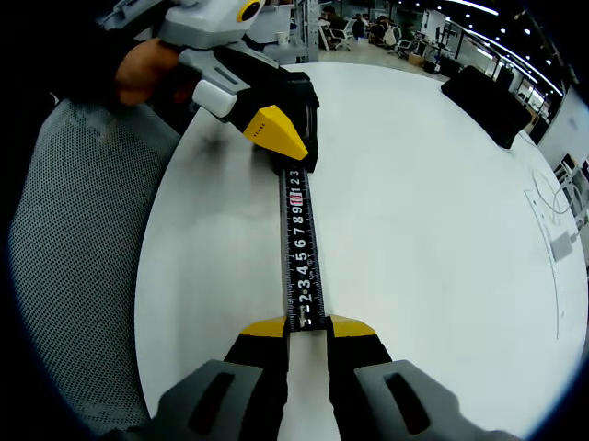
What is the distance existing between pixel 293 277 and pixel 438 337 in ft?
0.419

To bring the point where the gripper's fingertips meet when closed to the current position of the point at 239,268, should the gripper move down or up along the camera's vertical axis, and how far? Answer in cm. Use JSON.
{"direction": "up", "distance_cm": 2.8}

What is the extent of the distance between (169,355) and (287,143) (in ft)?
0.651

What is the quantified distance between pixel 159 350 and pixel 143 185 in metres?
0.202

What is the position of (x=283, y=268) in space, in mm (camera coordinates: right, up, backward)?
(-14, -32, -143)

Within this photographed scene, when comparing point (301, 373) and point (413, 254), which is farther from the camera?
point (413, 254)

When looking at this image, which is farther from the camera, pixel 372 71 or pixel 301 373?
pixel 372 71

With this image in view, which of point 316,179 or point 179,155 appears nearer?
point 316,179

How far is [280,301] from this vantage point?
13.2 centimetres

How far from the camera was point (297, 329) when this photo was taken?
0.357ft

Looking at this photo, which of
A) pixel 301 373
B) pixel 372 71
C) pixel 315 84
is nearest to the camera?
pixel 301 373

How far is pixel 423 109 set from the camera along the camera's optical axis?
0.255m

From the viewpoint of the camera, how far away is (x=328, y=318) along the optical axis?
0.356ft

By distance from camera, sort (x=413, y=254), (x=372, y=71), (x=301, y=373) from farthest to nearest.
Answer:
(x=372, y=71) → (x=413, y=254) → (x=301, y=373)

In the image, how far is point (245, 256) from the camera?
148mm

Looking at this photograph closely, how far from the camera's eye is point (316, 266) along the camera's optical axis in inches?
5.15

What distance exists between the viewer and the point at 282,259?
0.479 feet

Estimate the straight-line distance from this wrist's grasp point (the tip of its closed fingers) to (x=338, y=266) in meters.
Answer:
0.042

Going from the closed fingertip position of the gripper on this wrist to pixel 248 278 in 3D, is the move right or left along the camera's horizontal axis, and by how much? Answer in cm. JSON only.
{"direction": "left", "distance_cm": 4.5}

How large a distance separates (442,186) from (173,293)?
11.35 inches

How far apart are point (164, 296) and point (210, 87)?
172 mm

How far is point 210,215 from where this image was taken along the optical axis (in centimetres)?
16.8

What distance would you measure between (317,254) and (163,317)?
14.5 cm

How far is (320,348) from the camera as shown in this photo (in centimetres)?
11.5

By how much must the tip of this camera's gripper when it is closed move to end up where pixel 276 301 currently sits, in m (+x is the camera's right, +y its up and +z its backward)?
(-0.023, 0.007, -0.006)

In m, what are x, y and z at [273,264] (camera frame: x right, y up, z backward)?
(-0.022, -0.029, -0.145)

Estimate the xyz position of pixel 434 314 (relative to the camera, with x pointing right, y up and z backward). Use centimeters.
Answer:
(10.5, -7.1, -11.7)
